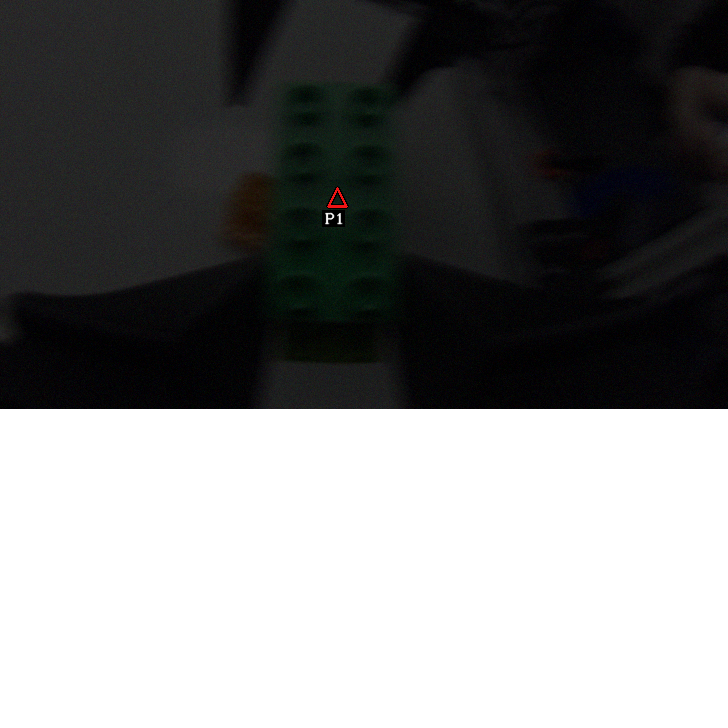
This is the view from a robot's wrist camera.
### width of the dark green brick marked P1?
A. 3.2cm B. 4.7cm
A

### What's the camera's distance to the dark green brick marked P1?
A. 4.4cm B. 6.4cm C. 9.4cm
C

